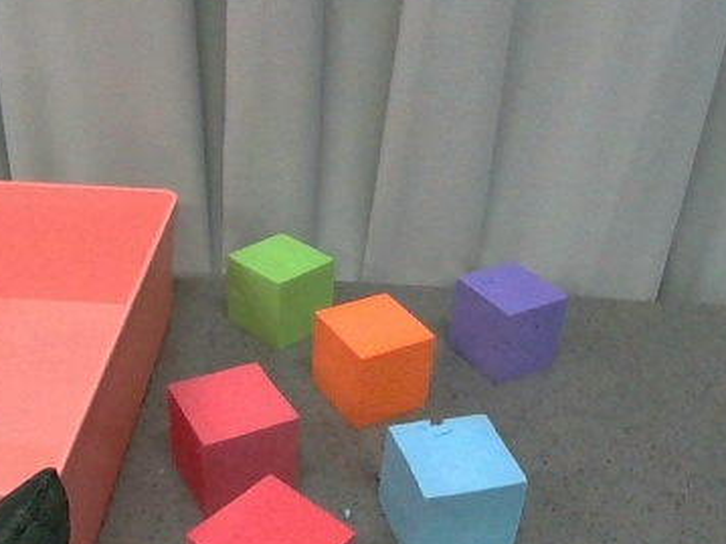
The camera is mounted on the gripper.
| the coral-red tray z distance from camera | 17.5 inches |
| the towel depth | not visible |
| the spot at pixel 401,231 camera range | 27.4 inches |
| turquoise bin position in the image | not in frame |
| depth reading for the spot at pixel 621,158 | 26.2 inches |
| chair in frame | 0 |
